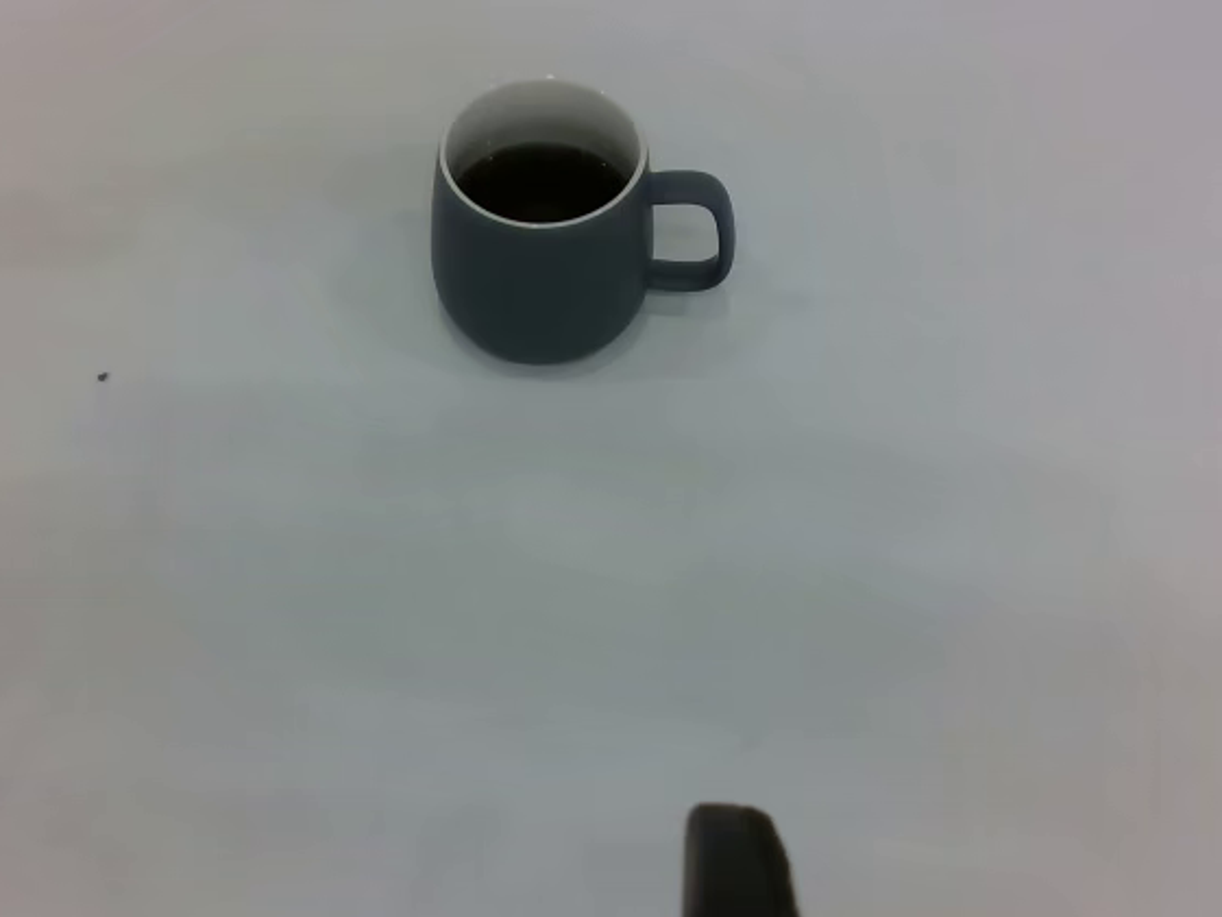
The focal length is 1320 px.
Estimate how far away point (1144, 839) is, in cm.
47.0
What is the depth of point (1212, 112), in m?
0.642
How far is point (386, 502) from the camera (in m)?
0.530
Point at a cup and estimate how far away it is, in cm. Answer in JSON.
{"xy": [536, 286], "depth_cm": 51.7}
